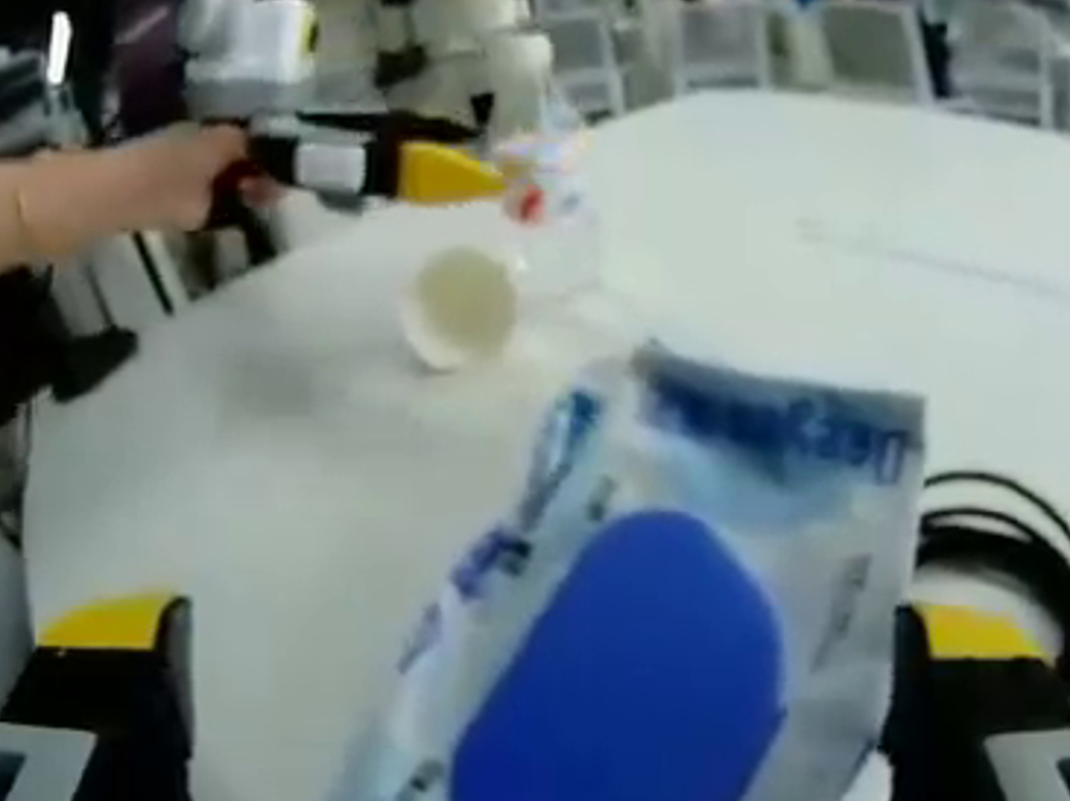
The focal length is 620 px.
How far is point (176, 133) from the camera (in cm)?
29.0
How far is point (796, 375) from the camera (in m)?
0.31
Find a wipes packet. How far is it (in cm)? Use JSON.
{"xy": [635, 705], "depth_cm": 13.5}
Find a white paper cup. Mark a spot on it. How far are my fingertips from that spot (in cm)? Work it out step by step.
Where the fingertips would meet: at (583, 588), depth ≈ 12.8 cm
White paper cup: at (460, 302), depth ≈ 35.2 cm
Ahead = object depth - fingertip depth = 35.2 - 12.8 = 22.4 cm
Right of the fingertips ≈ -5.2 cm
Down from the fingertips ≈ -7.4 cm
Distance = sqrt(ahead^2 + right^2 + down^2) = sqrt(22.4^2 + (-5.2)^2 + (-7.4)^2) = 24.2 cm
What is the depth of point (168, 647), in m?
0.08
